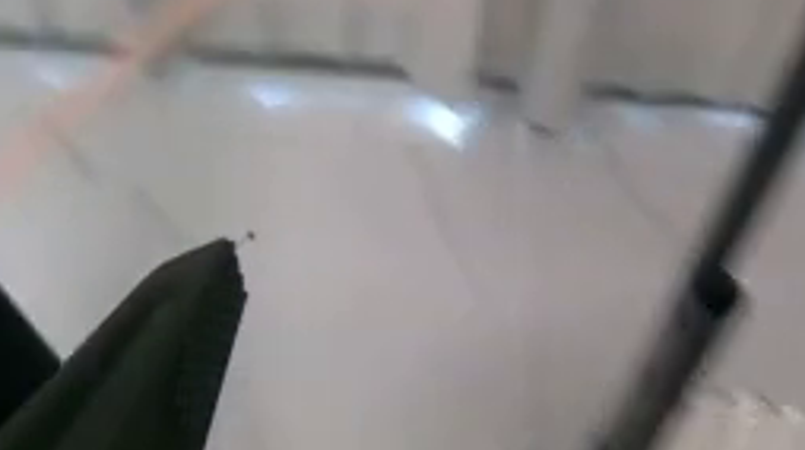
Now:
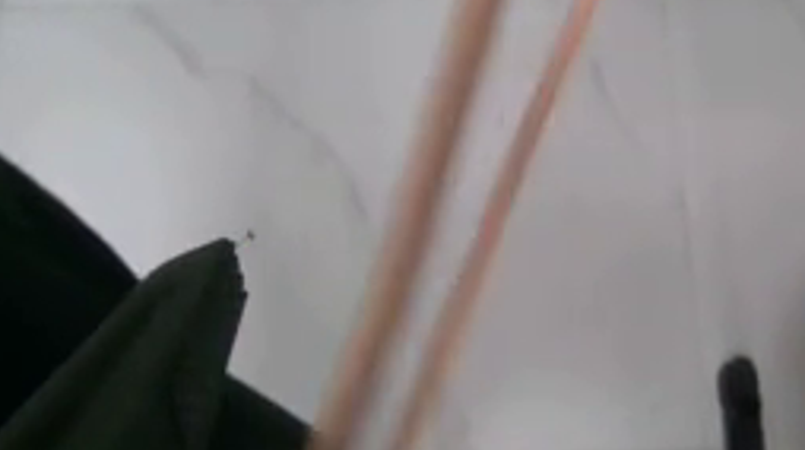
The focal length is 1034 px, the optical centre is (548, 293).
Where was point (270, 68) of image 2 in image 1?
[155, 181]
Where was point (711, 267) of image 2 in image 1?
[524, 386]
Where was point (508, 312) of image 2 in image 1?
[337, 408]
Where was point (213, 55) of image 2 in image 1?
[106, 165]
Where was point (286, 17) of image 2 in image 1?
[177, 140]
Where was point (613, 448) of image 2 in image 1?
out of view
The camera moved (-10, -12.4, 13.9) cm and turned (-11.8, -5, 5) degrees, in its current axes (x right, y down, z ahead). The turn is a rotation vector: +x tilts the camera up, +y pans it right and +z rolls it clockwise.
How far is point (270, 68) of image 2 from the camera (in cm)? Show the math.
Same point in image 1: (155, 181)
Lens distortion: small
With the camera's turn undone = (155, 181) rotated by (11.8, 5, -5) degrees = (224, -4)
Parallax in y = -4 - 68 = -72 px
Pixels from centre = -4 - 293 = -297 px
Depth = (focal length · move down - pixels from centre · move ahead) / parallax = (1034 · (-12.4) - (-297) · 13.9) / (-72) = (-12821.6 - (-4128.3)) / (-72) = -8693.3 / (-72) = 120.7 cm
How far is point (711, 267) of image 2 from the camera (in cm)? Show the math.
Same point in image 1: (524, 386)
Lens distortion: small
With the camera's turn undone = (524, 386) rotated by (11.8, 5, -5) degrees = (613, 170)
Parallax in x = 613 - 711 = -98 px
Pixels from centre = 613 - 548 = 65 px
Depth = (focal length · move right - pixels from centre · move ahead) / parallax = (1034 · (-10) - 65 · 13.9) / (-98) = (-10340 - 903.5) / (-98) = -11243.5 / (-98) = 114.7 cm
